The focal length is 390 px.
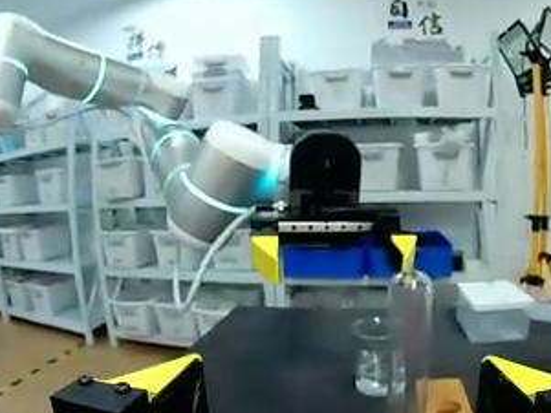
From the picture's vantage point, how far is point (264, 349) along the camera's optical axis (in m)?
0.571

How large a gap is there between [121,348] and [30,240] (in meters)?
1.122

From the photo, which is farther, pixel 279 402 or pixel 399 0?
pixel 399 0

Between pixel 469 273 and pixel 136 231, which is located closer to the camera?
pixel 469 273

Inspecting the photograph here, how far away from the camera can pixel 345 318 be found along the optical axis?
0.688m

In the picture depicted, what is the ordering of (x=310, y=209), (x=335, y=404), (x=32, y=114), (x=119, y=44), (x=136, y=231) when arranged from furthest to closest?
(x=119, y=44) → (x=32, y=114) → (x=136, y=231) → (x=335, y=404) → (x=310, y=209)

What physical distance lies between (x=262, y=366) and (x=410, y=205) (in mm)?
2003

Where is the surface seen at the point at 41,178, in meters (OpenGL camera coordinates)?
(-1.703, 0.220, -2.412)

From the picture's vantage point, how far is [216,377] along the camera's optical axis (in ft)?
1.589

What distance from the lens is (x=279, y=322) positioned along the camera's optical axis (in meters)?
0.694

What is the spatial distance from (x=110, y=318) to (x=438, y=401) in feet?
8.145

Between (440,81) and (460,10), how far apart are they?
34.46 inches

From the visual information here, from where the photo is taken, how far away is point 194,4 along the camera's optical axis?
2.622m

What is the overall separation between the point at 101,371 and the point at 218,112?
1636 millimetres

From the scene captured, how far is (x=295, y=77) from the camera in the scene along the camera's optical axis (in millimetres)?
2394

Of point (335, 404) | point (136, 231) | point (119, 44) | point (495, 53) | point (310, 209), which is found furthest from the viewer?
point (119, 44)

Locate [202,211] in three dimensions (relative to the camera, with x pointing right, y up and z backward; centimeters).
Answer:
(-9.8, -0.5, -50.9)

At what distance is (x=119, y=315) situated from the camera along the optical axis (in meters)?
2.273

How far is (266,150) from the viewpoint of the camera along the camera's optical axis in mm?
515

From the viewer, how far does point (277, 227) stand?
341mm

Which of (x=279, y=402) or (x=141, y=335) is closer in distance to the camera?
(x=279, y=402)

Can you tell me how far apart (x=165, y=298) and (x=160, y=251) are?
0.306 m

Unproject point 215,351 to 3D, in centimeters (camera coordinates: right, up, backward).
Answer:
(-10.1, -22.5, -57.3)
